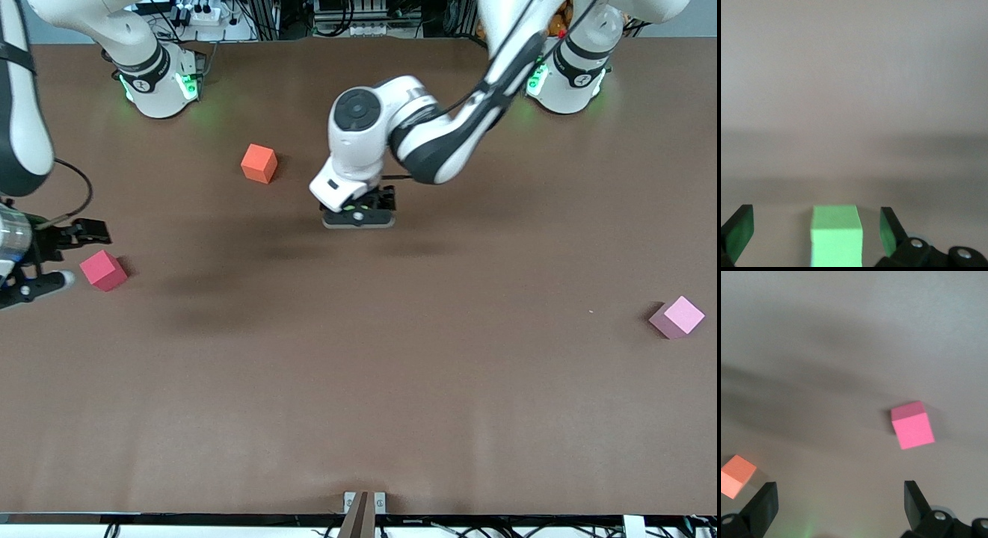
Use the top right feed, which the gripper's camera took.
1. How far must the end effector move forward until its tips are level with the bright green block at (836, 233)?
8.0 cm
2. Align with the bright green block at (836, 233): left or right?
right
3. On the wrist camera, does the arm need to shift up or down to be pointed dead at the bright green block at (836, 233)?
down
